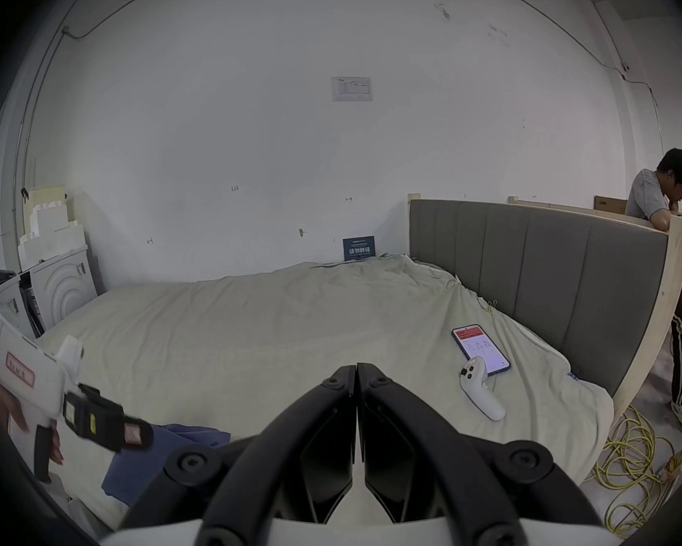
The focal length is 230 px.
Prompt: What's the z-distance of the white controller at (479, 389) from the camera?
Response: Roughly 32 cm from the viewpoint.

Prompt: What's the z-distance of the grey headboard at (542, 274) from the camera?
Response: Roughly 37 cm from the viewpoint.

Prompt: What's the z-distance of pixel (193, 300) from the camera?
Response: Roughly 87 cm from the viewpoint.

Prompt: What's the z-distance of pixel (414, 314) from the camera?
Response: Roughly 61 cm from the viewpoint.

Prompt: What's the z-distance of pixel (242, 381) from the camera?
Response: Roughly 44 cm from the viewpoint.

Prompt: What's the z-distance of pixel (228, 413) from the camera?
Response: Roughly 36 cm from the viewpoint.

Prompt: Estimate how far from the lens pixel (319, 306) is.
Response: 73 cm.

